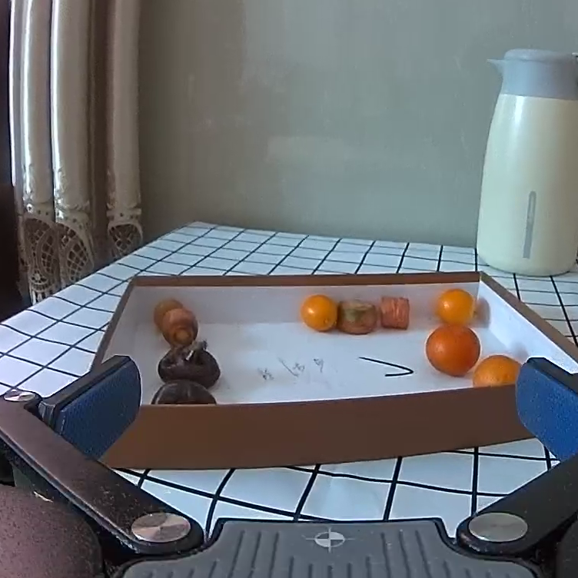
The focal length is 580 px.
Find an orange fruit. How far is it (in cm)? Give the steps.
Position in the image: (452, 350)
Endpoints: (426, 350), (480, 350)
Apparent size = 480 - 426 = 54 px
Actual size ≈ 4.2 cm
Distance from the camera = focal length · actual size / apparent size = 580 · 4.2 / 54 = 45.1 cm
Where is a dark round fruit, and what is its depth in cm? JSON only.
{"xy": [183, 391], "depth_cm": 34.3}
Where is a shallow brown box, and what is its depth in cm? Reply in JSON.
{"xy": [307, 381], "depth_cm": 42.5}
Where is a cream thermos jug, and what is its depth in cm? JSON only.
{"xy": [533, 183], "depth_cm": 65.3}
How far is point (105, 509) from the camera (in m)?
0.063
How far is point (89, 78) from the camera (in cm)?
78.8
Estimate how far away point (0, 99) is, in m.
0.820
